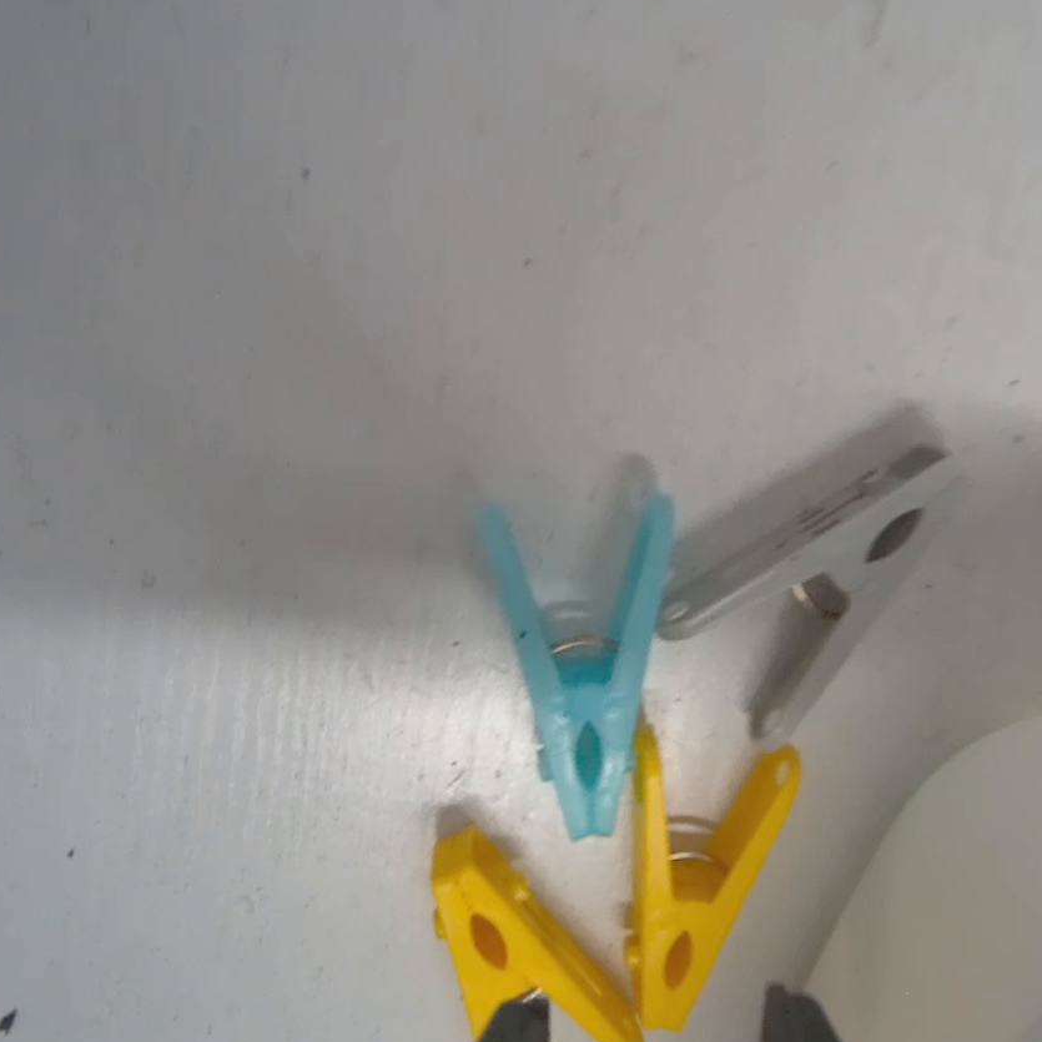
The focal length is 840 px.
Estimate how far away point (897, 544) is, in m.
0.149
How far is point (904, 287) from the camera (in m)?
0.142
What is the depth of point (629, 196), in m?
0.131
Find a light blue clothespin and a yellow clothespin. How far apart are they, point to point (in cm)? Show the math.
Light blue clothespin: at (580, 679), depth: about 14.2 cm
Yellow clothespin: at (513, 949), depth: about 15.3 cm
Offset in the image plane: about 5.0 cm
Depth offset = 15.3 - 14.2 = 1.1 cm
Straight-line distance = sqrt(offset in the image plane^2 + depth offset^2) = sqrt(5.0^2 + 1.1^2) = 5.1 cm
